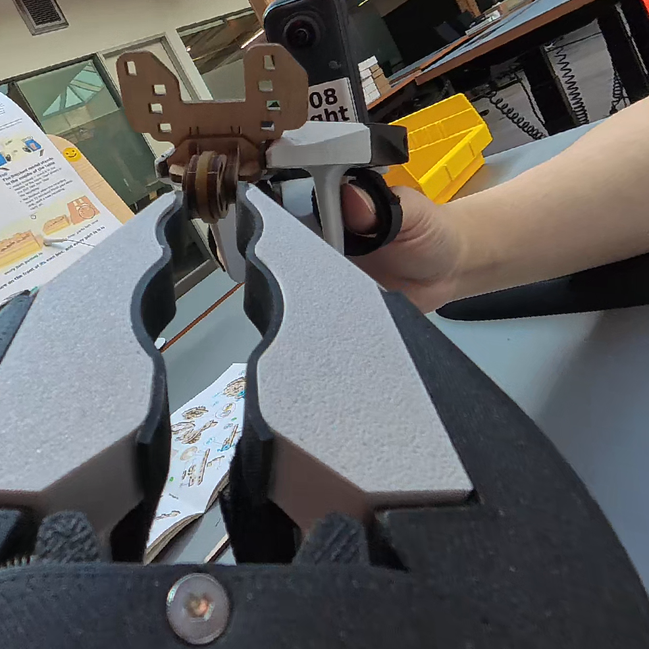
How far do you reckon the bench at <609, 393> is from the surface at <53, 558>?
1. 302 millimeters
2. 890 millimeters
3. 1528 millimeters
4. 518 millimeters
1
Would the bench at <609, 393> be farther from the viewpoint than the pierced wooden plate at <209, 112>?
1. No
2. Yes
2
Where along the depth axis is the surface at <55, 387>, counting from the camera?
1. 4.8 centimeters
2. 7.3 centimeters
2
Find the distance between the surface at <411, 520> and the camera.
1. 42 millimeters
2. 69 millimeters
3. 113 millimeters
2
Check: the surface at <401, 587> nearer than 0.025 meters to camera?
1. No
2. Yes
1
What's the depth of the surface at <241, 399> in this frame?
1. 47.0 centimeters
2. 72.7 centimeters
1
